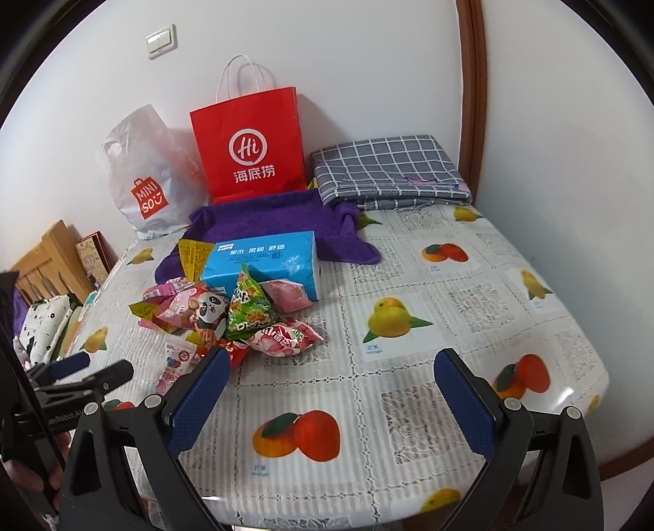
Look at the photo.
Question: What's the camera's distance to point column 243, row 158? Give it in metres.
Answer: 0.48m or so.

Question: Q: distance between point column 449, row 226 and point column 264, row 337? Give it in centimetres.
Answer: Around 39cm.

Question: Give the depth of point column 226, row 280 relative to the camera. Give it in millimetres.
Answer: Estimated at 303mm.

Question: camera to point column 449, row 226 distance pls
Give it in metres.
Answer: Looks like 0.44m.

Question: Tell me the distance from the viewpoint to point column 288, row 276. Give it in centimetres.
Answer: Looks like 30cm.

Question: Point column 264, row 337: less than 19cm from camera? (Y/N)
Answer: N

